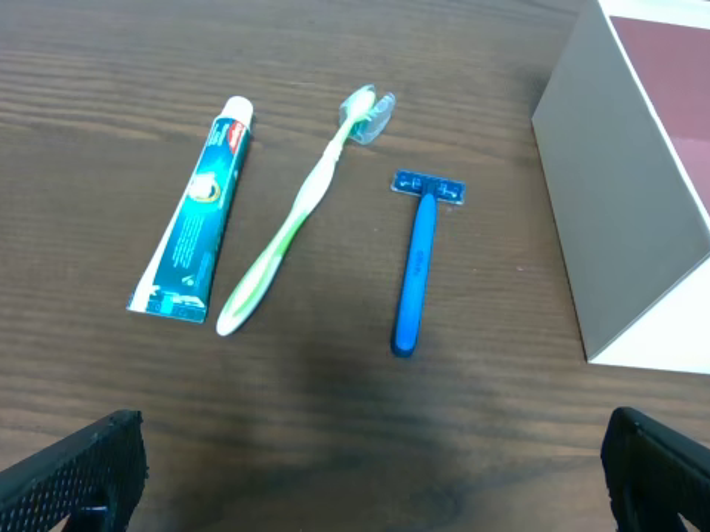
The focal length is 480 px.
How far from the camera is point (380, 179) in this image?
0.29m

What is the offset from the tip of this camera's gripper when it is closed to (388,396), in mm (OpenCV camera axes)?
(14, 24, 117)

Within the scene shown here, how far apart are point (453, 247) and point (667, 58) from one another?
0.18 metres

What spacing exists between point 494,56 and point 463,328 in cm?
25.7

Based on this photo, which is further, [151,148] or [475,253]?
[151,148]

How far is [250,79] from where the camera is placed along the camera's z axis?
338 mm

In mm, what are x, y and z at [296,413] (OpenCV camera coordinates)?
(-25, 63, 205)

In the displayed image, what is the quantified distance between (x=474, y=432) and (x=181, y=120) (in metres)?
0.25

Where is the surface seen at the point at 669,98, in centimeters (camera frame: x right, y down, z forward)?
(20.7, -11.1, 30.9)

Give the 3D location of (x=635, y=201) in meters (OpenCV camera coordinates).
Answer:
(0.121, -0.028, 0.203)

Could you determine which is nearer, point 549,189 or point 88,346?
point 88,346

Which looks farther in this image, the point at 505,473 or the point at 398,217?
the point at 398,217

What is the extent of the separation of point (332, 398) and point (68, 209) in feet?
0.57

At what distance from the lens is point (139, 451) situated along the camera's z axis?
0.321 feet

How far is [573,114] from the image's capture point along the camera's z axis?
27.1cm

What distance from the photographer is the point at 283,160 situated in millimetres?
293

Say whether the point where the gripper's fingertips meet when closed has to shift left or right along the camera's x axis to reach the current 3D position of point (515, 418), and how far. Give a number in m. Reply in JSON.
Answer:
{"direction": "right", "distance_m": 0.070}

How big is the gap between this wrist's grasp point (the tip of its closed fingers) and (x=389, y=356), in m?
0.13

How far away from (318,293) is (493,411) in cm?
9.9

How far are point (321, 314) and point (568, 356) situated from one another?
0.401 ft

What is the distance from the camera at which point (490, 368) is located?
0.735 ft

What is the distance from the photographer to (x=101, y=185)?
0.880 ft

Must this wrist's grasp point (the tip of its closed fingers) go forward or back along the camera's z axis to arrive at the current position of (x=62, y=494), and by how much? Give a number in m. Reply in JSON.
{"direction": "back", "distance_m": 0.020}

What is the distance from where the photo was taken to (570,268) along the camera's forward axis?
26.0 cm

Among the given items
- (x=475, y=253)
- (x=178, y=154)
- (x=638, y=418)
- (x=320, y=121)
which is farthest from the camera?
(x=320, y=121)

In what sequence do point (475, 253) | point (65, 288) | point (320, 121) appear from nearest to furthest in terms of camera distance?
1. point (65, 288)
2. point (475, 253)
3. point (320, 121)

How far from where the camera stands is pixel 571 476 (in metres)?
0.20
